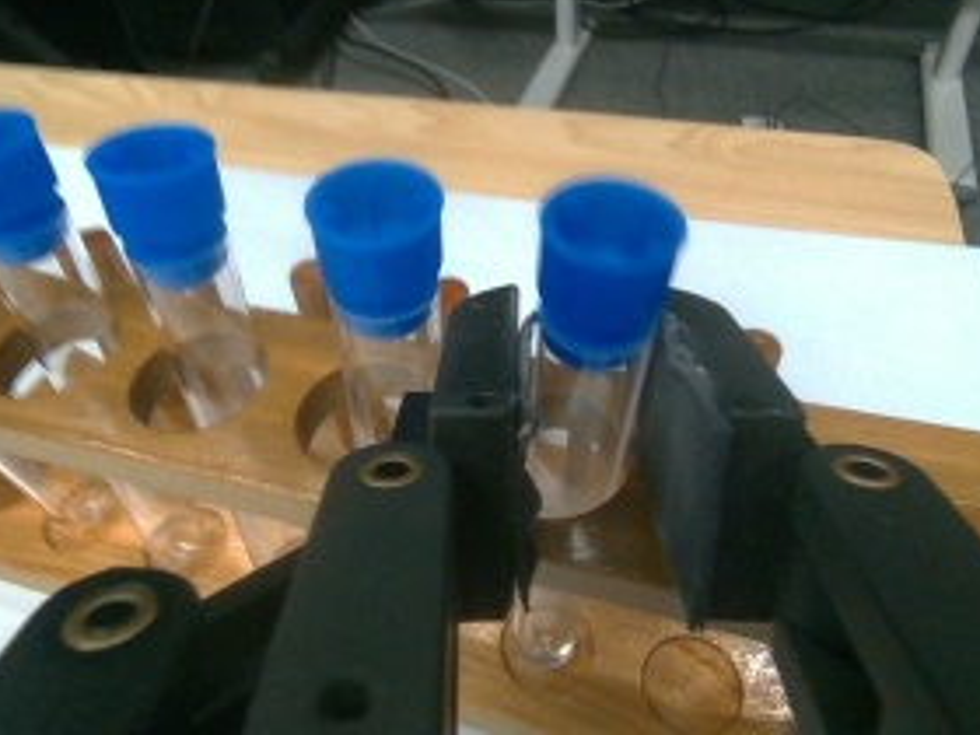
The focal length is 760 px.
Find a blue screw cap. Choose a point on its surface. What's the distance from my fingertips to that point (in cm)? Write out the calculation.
Where the fingertips would meet: at (565, 358), depth ≈ 11.2 cm
Blue screw cap: at (155, 166), depth ≈ 10.5 cm
Ahead = object depth - fingertip depth = 10.5 - 11.2 = -0.7 cm
Right of the fingertips ≈ -5.7 cm
Down from the fingertips ≈ -2.7 cm
Straight-line distance = sqrt(ahead^2 + right^2 + down^2) = sqrt((-0.7)^2 + (-5.7)^2 + (-2.7)^2) = 6.3 cm
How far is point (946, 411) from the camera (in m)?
0.216
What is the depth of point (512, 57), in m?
1.702
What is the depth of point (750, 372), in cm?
7.8
